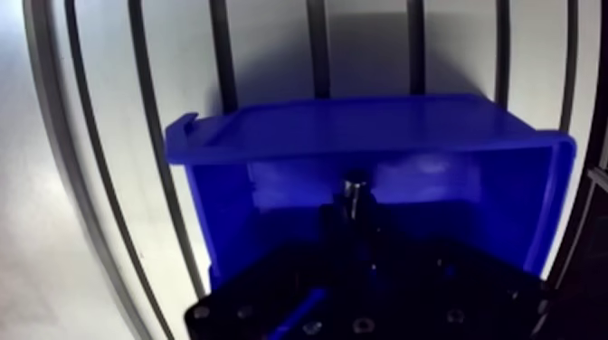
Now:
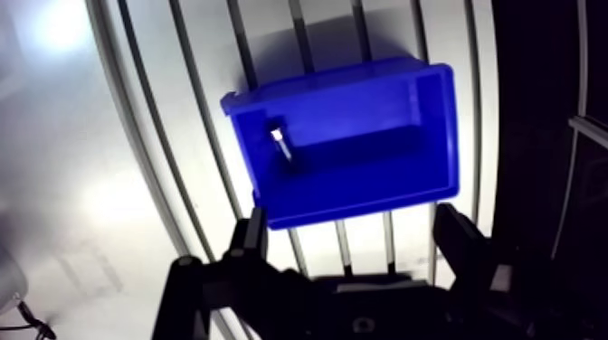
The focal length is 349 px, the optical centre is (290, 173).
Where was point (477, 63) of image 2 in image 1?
[566, 122]
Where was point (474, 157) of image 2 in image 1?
hidden
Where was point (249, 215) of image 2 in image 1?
[209, 283]
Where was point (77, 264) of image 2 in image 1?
[12, 284]
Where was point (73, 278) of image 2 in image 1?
[10, 296]
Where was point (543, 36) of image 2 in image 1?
hidden
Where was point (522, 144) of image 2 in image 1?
hidden
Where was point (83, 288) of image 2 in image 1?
[20, 308]
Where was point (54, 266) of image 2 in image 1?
out of view
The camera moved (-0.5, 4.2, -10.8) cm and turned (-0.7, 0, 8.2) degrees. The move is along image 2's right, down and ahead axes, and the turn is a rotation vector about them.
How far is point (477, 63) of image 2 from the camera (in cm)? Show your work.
Match in image 1: (566, 122)
Lens distortion: too large to triangulate
Estimated depth ≈ 27.0 cm
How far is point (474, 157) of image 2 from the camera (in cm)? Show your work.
Match in image 1: hidden, so can't triangulate
Estimated depth ≈ 31.5 cm
